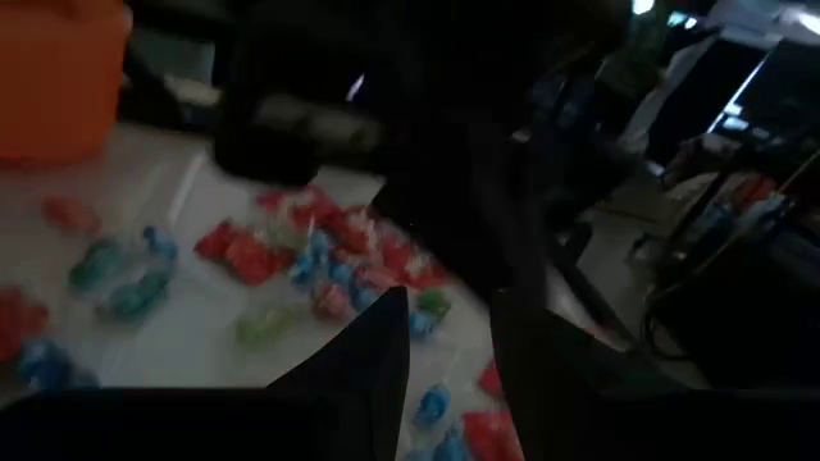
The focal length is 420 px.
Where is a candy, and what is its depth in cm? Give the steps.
Location: (433, 405)
Edges: (422, 428), (443, 386)
Size in pixels = √((443 - 422)² + (428 - 386)²) = 47 px
Physical size ≈ 3.3 cm
Distance from the camera = focal length · physical size / size in pixels = 420 · 3.3 / 47 = 29.5 cm
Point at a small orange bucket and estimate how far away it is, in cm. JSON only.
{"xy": [64, 36], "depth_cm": 32.0}
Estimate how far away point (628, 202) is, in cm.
355.1
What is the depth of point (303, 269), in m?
0.37
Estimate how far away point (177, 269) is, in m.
0.34
